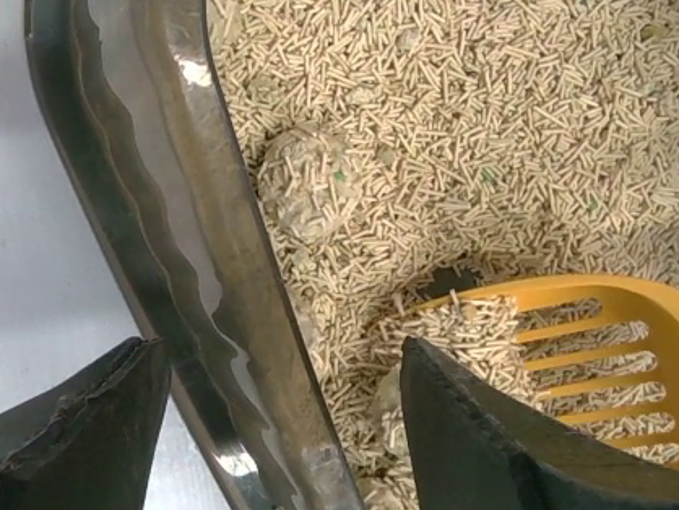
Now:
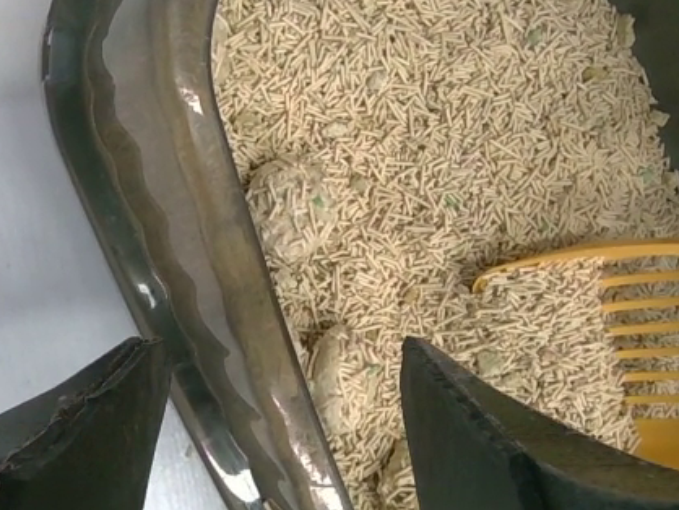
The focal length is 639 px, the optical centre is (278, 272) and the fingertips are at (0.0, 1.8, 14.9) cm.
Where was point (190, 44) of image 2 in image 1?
out of view
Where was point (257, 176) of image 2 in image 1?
[273, 147]
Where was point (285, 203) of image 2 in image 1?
[302, 178]
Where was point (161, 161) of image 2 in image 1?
[151, 131]
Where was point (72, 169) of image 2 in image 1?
[58, 139]
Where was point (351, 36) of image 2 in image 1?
out of view
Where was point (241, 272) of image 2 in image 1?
[245, 256]
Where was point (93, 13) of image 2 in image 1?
out of view
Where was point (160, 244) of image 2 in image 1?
[157, 225]
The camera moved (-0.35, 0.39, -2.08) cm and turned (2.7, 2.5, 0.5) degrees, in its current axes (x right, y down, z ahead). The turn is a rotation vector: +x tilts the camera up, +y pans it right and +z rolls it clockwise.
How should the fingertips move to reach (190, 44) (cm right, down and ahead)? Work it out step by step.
In image 1: out of view, so can't triangulate
Depth by eye: about 13.1 cm
Right of the camera = (x - centre x) * depth / focal length = (190 - 278) * 13.1 / 639 = -1.8 cm
Down from the camera = (y - centre y) * depth / focal length = (44 - 272) * 13.1 / 639 = -4.7 cm
From the fingertips = (right, down, depth) - fingertips = (-1.8, -4.7, 13.1) - (0.0, 1.8, 14.9) = (-1.8, -6.5, -1.8) cm
Would the fingertips close on that exact spot? no
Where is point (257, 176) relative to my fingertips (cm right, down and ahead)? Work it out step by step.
In image 1: (273, 147)
Lens distortion: small, but the point shifts too little to triangulate reliably
Depth by eye: about 23.1 cm
Right of the camera = (x - centre x) * depth / focal length = (257 - 278) * 23.1 / 639 = -0.8 cm
Down from the camera = (y - centre y) * depth / focal length = (176 - 272) * 23.1 / 639 = -3.5 cm
From the fingertips = (right, down, depth) - fingertips = (-0.8, -3.5, 23.1) - (0.0, 1.8, 14.9) = (-0.8, -5.3, 8.2) cm
Would the fingertips close on that exact spot? no
